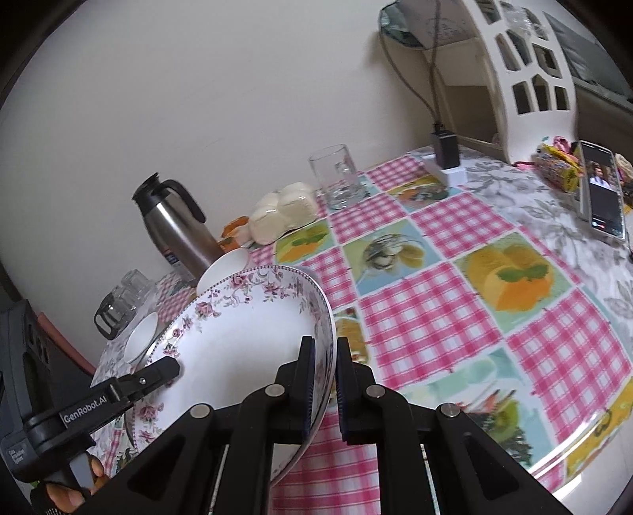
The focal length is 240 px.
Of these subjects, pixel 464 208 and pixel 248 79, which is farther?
pixel 248 79

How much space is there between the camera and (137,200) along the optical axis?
1.330 feet

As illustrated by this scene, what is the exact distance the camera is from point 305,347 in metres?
0.110

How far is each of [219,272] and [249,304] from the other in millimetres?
245

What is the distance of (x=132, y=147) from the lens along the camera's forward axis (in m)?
0.474

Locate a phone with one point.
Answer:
(603,198)

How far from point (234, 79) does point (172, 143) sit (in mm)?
241

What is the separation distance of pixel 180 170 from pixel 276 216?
1.200ft

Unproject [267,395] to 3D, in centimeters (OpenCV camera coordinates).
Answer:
(-1.8, 4.0, 7.5)

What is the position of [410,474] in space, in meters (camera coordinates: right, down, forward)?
(0.022, 0.048, 0.042)

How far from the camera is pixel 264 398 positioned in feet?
0.241

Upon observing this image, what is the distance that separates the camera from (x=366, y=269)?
32.4 cm

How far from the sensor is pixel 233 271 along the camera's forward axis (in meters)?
0.413

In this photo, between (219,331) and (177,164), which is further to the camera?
(177,164)

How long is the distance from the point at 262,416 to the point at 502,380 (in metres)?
0.196

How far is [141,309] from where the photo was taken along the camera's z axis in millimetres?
598

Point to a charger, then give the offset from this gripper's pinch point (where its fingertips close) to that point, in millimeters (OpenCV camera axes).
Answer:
(445, 151), offset (219, -262, 216)

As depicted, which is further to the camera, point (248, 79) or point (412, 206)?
point (248, 79)

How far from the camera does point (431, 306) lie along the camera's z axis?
24.1 centimetres
